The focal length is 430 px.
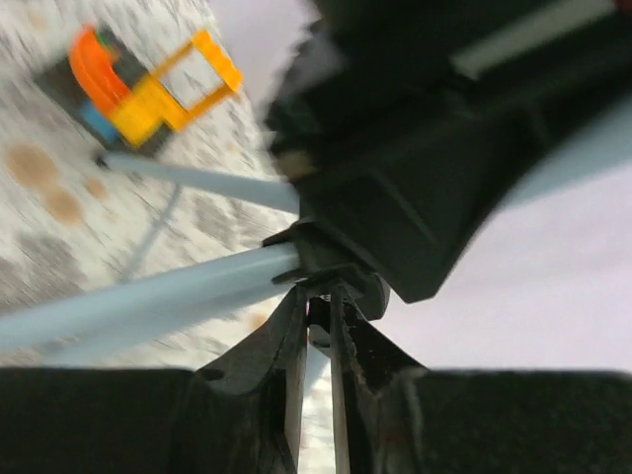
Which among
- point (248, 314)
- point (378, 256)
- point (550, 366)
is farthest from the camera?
point (550, 366)

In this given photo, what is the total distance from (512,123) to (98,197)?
1.255 ft

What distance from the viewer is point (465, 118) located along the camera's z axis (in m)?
0.097

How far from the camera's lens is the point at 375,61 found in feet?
0.293

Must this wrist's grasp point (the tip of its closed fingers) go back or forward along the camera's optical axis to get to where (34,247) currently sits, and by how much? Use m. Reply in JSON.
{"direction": "forward", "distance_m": 0.184}

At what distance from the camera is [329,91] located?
94 mm

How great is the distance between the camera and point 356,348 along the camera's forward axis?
0.288 ft

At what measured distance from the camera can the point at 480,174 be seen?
0.117 m

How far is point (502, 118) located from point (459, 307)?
52.0 cm

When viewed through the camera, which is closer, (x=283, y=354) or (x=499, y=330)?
(x=283, y=354)

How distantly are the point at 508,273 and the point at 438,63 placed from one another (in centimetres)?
51.1

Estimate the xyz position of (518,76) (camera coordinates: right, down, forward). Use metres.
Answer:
(0.042, -0.033, 0.089)

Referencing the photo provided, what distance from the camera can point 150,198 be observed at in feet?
1.446

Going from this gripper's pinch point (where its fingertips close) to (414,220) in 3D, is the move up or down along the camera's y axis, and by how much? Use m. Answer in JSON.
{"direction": "up", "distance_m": 0.025}

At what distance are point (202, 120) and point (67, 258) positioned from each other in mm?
272

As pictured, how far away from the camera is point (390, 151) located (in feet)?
0.343

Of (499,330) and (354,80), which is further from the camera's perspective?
(499,330)

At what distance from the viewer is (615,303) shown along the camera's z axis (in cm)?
49.4

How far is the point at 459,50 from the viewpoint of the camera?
8.8 centimetres

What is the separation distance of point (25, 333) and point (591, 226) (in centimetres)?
54.3

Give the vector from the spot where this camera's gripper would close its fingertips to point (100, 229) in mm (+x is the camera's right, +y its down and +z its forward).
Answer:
(-194, -27, 235)

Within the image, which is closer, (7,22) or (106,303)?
(106,303)

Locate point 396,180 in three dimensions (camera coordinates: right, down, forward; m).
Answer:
(0.022, -0.016, 0.119)

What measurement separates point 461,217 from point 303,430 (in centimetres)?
43.5

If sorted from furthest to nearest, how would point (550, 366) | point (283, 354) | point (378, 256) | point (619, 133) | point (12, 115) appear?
1. point (550, 366)
2. point (12, 115)
3. point (378, 256)
4. point (619, 133)
5. point (283, 354)

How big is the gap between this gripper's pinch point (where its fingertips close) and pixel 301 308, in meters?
0.032

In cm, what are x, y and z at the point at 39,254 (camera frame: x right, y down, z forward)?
(-21.8, 1.4, 33.4)
